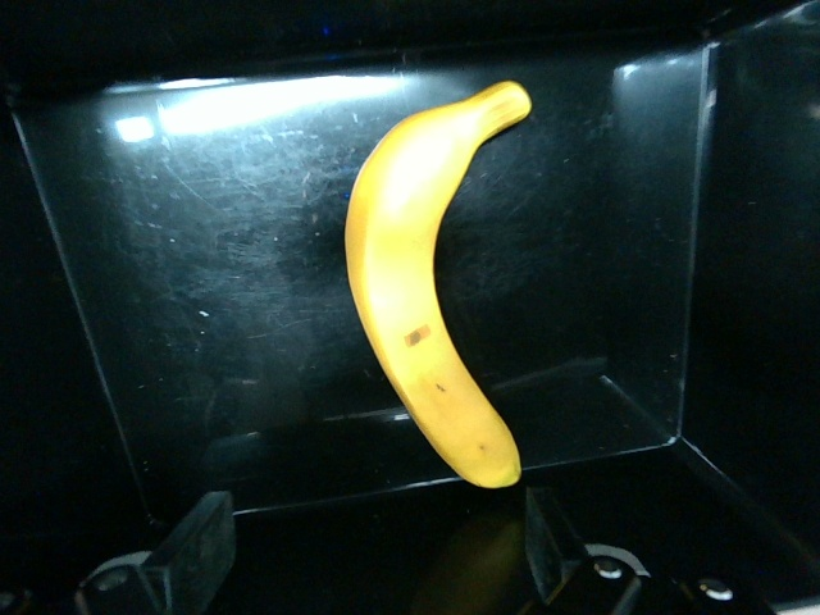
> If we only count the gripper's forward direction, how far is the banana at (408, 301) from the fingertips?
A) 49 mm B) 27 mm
A) 49 mm
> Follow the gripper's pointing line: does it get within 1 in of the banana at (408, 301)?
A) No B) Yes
A) No
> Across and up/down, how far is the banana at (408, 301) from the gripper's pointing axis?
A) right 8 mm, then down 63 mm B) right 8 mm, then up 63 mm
B) right 8 mm, then up 63 mm
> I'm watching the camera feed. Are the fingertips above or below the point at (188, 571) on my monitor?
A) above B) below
A) above
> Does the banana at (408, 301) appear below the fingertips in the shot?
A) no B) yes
A) no
